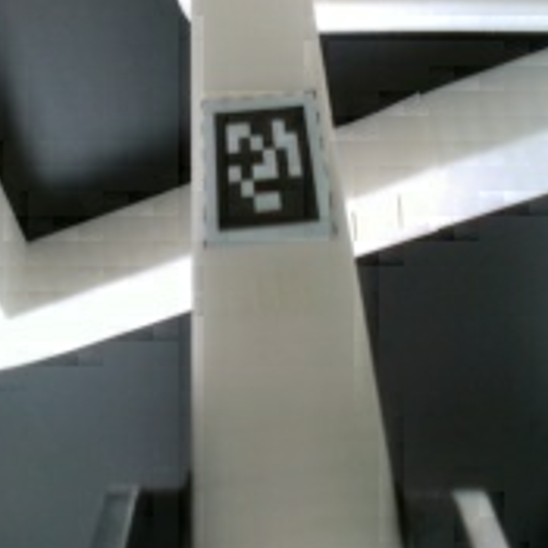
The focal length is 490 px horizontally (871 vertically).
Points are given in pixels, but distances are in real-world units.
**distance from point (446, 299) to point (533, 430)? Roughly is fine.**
11 centimeters

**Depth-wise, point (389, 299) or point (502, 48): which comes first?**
point (502, 48)

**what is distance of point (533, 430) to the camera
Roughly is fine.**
34 centimeters

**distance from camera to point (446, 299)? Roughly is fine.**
29 centimeters

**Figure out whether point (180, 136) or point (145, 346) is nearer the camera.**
point (180, 136)

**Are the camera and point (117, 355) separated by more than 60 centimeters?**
no

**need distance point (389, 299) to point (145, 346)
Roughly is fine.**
15 centimeters

